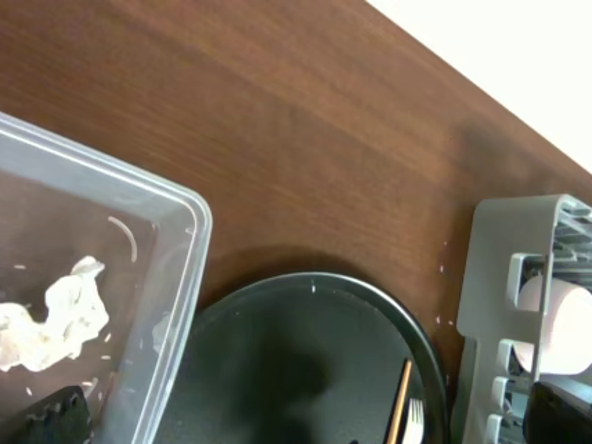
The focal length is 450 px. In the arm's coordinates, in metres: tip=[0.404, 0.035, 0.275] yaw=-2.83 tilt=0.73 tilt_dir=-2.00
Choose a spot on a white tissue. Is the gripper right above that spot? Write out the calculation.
White tissue: pixel (28, 343)
Going straight down, the gripper lands at: (115, 311)
Error right in the picture ≈ -0.056 m
Error up in the picture ≈ -0.018 m
Picture right, in the arm's axes = (cos(yaw), sin(yaw)) = (cos(-2.83), sin(-2.83)) = (-0.952, -0.307)
Picture up, in the arm's axes = (-sin(yaw), cos(yaw)) = (0.307, -0.952)
Move = error right · picture right + error up · picture up = -0.056 · (-0.952, -0.307) + (-0.018) · (0.307, -0.952) = (0.048, 0.034) m
New position = tip + move = (0.404, 0.035) + (0.048, 0.034) = (0.452, 0.069) m
Length of the move = √(0.048² + 0.034²) = 0.059 m
Lined up (within 0.02 m)? 0.059 ≥ 0.02, so no
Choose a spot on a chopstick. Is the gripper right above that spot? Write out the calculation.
Chopstick: pixel (407, 368)
Going straight down, the gripper lands at: (115, 311)
Error right in the picture ≈ 0.295 m
Error up in the picture ≈ -0.070 m
Picture right, in the arm's axes = (cos(yaw), sin(yaw)) = (cos(-2.83), sin(-2.83)) = (-0.952, -0.307)
Picture up, in the arm's axes = (-sin(yaw), cos(yaw)) = (0.307, -0.952)
Move = error right · picture right + error up · picture up = 0.295 · (-0.952, -0.307) + (-0.070) · (0.307, -0.952) = (-0.302, -0.024) m
New position = tip + move = (0.404, 0.035) + (-0.302, -0.024) = (0.102, 0.011) m
Length of the move = √((-0.302)² + (-0.024)²) = 0.303 m
Lined up (within 0.02 m)? 0.303 ≥ 0.02, so no
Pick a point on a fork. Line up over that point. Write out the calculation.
Fork: pixel (412, 436)
Going straight down, the gripper lands at: (115, 311)
Error right in the picture ≈ 0.298 m
Error up in the picture ≈ -0.141 m
Picture right, in the arm's axes = (cos(yaw), sin(yaw)) = (cos(-2.83), sin(-2.83)) = (-0.952, -0.307)
Picture up, in the arm's axes = (-sin(yaw), cos(yaw)) = (0.307, -0.952)
Move = error right · picture right + error up · picture up = 0.298 · (-0.952, -0.307) + (-0.141) · (0.307, -0.952) = (-0.327, 0.043) m
New position = tip + move = (0.404, 0.035) + (-0.327, 0.043) = (0.077, 0.078) m
Length of the move = √((-0.327)² + 0.043²) = 0.330 m
Lined up before the move (within 0.02 m)? 0.330 ≥ 0.02, so no
